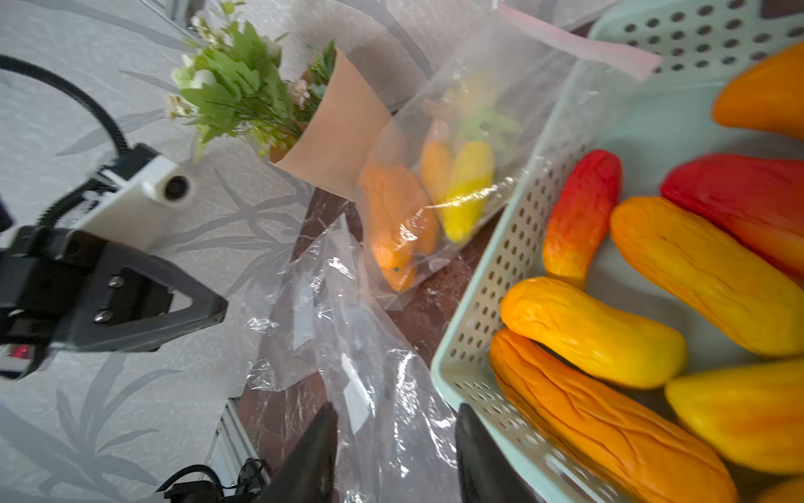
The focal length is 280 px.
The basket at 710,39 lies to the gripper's right.
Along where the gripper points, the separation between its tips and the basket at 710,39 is 20.0cm.
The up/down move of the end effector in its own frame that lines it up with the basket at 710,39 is 12.8cm up.
